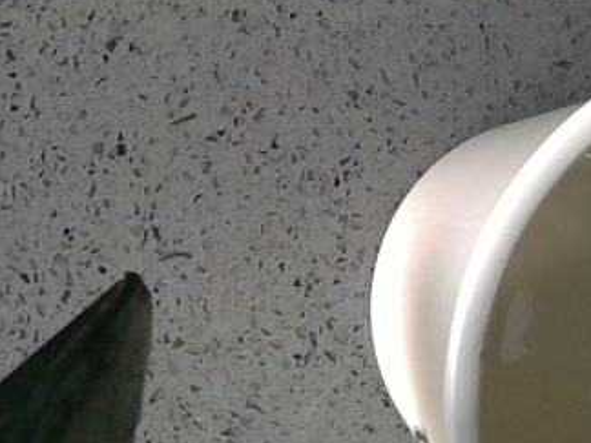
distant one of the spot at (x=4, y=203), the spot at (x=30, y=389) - The spot at (x=4, y=203)
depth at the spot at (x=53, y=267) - 165 mm
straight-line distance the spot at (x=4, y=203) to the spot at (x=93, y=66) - 36 mm
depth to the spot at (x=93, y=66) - 164 mm
